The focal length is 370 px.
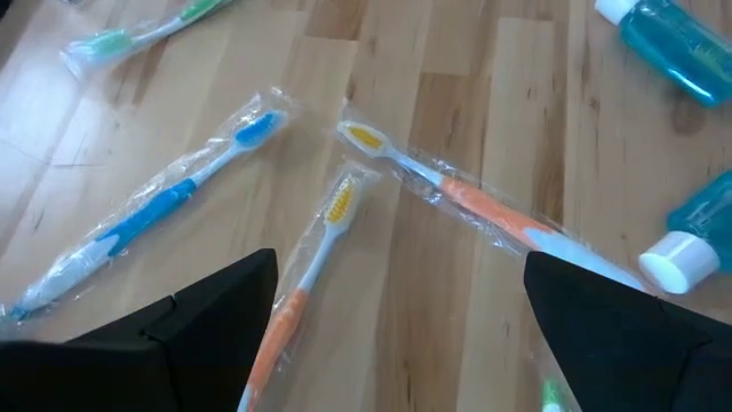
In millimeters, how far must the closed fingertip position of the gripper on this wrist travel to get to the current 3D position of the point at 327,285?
92

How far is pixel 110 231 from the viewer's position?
0.674ft

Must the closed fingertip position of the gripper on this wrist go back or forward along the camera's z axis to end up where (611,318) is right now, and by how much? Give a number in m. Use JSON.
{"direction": "back", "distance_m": 0.036}

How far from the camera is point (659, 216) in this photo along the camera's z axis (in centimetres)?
19.1

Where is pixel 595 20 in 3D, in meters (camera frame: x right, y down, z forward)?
(0.145, -0.121, 0.233)

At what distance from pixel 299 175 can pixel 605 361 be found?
0.568ft

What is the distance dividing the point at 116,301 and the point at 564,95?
280mm

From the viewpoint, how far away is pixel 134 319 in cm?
6.6

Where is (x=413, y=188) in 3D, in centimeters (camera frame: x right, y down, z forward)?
(2.5, -1.2, 20.4)

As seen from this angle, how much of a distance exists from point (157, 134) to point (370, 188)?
0.141m

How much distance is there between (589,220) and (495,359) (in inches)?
3.46

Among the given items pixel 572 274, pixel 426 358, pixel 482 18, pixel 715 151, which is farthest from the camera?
pixel 482 18

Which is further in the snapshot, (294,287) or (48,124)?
(48,124)

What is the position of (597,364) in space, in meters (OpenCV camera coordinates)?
(0.049, 0.033, 0.078)

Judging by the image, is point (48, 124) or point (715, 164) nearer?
point (715, 164)

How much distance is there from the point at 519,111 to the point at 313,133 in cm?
12.3

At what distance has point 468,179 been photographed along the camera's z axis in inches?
8.10

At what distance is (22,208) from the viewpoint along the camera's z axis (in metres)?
0.223

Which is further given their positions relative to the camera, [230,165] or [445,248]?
[230,165]

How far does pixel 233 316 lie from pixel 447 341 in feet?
0.420

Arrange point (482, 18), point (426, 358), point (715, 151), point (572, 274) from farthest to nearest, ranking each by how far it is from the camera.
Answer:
point (482, 18)
point (715, 151)
point (426, 358)
point (572, 274)

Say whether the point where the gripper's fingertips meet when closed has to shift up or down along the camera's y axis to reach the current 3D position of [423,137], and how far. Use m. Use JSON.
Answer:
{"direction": "up", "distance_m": 0.061}

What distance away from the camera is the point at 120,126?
237 millimetres

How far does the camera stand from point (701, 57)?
0.652 feet

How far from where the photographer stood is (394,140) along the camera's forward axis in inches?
8.56

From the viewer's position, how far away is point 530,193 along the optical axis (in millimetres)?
200

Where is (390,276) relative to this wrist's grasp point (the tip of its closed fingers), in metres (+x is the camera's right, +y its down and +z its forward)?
(0.001, 0.016, 0.083)
